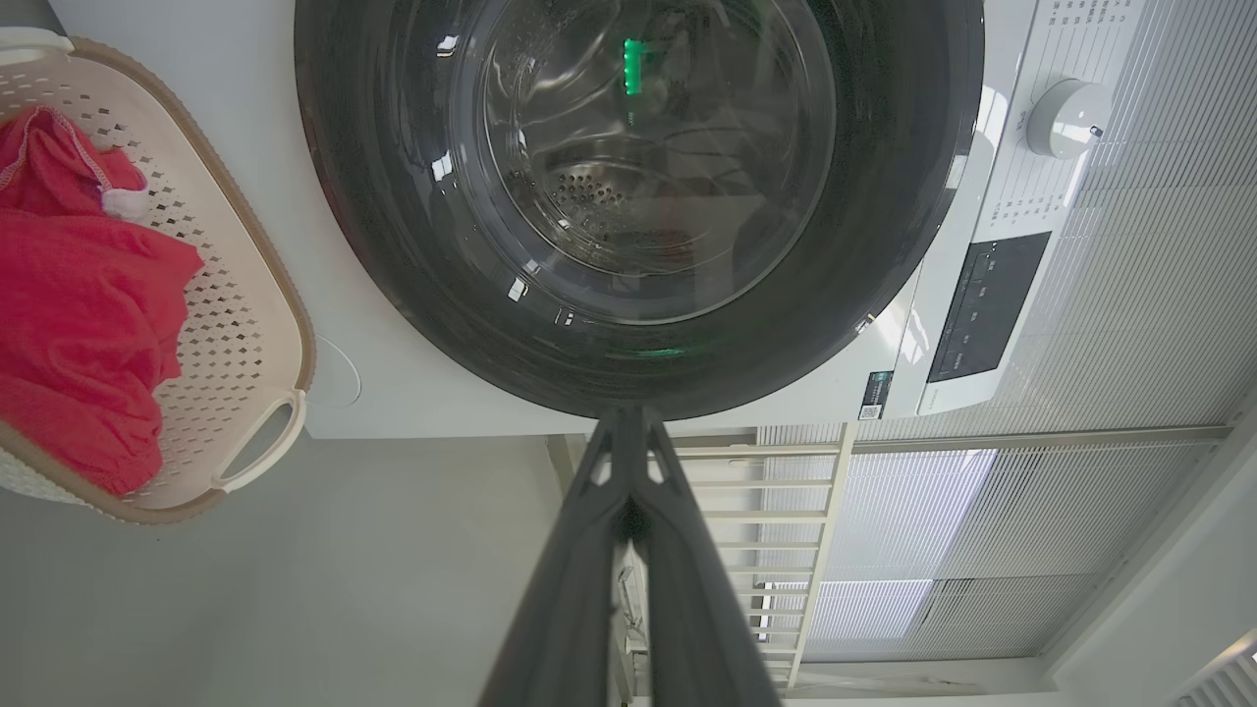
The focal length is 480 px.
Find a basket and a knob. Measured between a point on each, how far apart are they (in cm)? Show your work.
Basket: pixel (246, 340), depth ≈ 42.1 cm
Knob: pixel (1071, 114), depth ≈ 33.3 cm
Offset in the image plane ≈ 68.3 cm
Depth offset = 42.1 - 33.3 = 8.8 cm
Straight-line distance = √(offset in the image plane² + depth offset²) = √(68.3² + 8.8²) = 68.9 cm
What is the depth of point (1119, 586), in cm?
175.1
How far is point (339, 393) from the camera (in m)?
0.525
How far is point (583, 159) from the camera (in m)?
0.418
